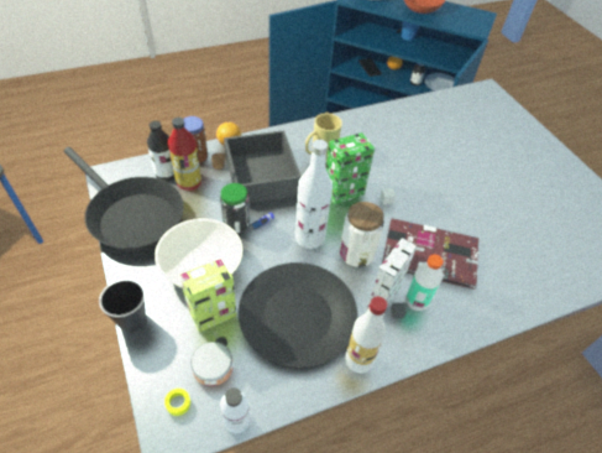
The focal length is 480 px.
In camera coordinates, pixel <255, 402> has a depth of 0.9 m.
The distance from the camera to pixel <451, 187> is 1.4 m.
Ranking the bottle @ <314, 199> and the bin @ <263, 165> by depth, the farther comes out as the bin.
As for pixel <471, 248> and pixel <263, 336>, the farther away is pixel <471, 248>.
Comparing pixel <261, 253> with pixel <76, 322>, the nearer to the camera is pixel <261, 253>.
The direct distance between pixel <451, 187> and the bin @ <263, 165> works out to 0.5 m.
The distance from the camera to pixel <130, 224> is 1.2 m.
